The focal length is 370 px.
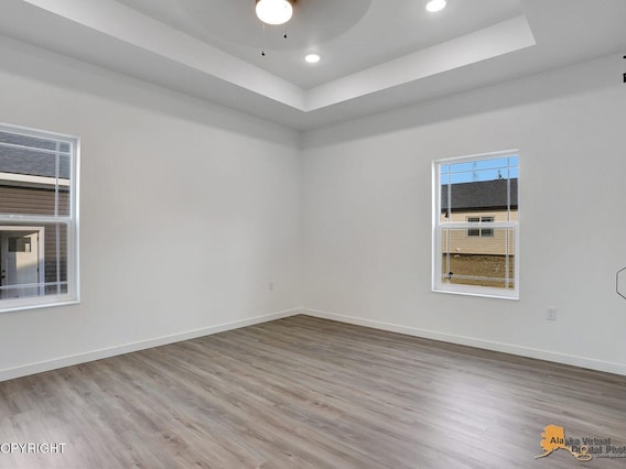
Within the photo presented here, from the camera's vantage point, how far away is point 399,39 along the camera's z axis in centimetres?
375

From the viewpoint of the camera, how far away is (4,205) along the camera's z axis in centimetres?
313

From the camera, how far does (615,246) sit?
11.3 ft

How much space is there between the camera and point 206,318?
15.1ft

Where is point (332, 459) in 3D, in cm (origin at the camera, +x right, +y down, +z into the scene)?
(10, 125, 204)

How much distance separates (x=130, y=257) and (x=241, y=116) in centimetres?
240

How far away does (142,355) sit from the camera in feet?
12.4

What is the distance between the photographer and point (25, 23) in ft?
9.37

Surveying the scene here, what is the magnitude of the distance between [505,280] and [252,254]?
3164 millimetres

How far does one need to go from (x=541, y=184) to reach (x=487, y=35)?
1.55 metres

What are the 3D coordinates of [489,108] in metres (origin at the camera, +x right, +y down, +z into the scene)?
(1.95, -1.39, 4.14)

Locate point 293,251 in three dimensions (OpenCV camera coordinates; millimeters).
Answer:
(-312, 271, 5824)

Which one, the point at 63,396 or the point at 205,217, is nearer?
the point at 63,396

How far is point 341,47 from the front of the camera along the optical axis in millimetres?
3889

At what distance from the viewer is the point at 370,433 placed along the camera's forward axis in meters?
2.33

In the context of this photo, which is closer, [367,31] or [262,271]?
[367,31]

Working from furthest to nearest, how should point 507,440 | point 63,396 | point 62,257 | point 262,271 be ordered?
point 262,271
point 62,257
point 63,396
point 507,440

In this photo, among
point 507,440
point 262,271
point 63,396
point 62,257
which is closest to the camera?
point 507,440

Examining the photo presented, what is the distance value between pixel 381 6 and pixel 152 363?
12.8 feet

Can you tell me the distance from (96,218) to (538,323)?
4.58m

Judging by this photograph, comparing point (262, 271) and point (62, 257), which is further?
point (262, 271)

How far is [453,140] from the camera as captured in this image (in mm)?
4404

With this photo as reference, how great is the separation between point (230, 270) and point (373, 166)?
2.39 meters
